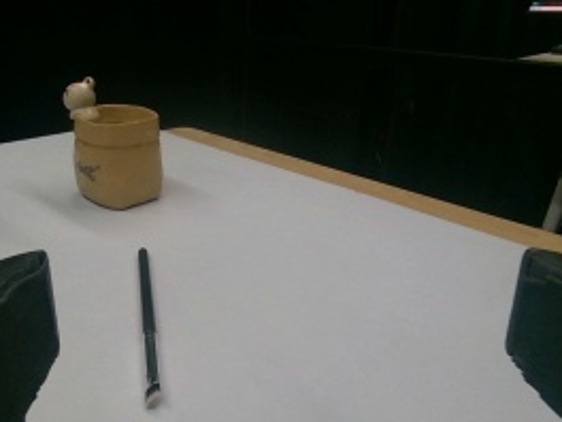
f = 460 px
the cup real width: 2.9 inches
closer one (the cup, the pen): the pen
